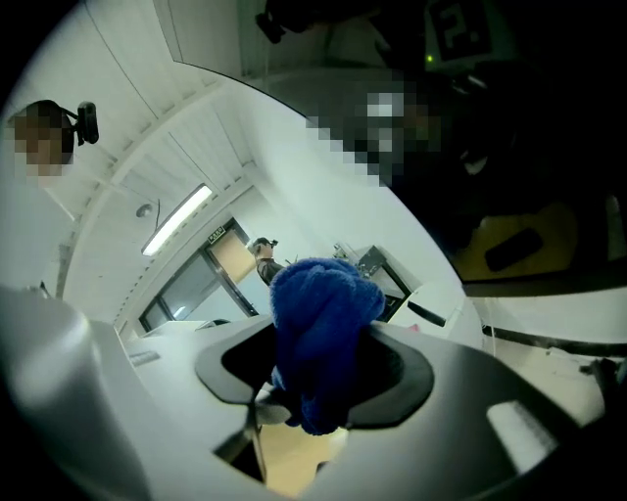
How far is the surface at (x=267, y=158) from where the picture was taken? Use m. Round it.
1.57 m
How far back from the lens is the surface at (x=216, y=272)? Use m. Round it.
2.39 m
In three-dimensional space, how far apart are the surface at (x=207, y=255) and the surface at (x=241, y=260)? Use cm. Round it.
70 cm
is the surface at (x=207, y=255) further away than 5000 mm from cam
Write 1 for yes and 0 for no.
0
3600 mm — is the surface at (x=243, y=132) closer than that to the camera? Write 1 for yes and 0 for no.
1
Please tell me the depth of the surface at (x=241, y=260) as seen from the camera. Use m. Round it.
2.46 m
